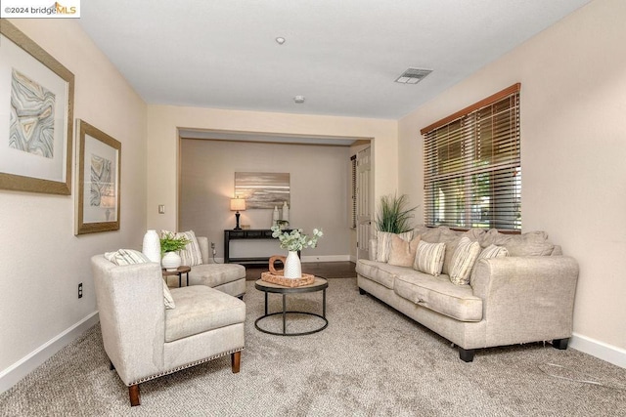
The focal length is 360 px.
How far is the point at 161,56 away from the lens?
3.47 m

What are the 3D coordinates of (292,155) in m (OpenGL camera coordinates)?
(-0.42, 1.12, -7.56)

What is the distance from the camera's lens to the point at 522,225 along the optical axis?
10.7 ft

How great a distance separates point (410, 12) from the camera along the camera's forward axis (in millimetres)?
2709

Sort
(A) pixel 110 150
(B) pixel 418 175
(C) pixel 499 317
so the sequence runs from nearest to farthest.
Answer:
(C) pixel 499 317 < (A) pixel 110 150 < (B) pixel 418 175

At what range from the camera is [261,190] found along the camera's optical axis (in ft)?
24.0

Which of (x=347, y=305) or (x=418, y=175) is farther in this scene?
(x=418, y=175)

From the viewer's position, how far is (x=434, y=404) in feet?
6.24

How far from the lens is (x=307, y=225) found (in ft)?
25.0

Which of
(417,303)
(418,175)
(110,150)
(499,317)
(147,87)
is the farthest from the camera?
(418,175)

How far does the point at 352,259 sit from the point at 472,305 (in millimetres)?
5188

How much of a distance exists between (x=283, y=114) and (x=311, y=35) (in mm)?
2308

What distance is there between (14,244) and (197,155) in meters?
5.13

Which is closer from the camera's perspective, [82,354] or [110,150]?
[82,354]

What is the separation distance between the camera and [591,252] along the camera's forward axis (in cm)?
263

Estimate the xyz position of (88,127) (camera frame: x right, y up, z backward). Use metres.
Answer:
(-1.92, 0.69, -3.06)

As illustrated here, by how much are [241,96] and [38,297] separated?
10.2 feet

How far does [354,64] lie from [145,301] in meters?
2.96

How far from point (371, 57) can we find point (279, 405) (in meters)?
3.09

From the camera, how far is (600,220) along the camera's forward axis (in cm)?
257

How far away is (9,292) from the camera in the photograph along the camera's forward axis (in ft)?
6.86

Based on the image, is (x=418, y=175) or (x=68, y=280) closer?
(x=68, y=280)

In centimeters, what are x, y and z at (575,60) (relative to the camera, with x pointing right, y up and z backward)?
(203, 115, -276)
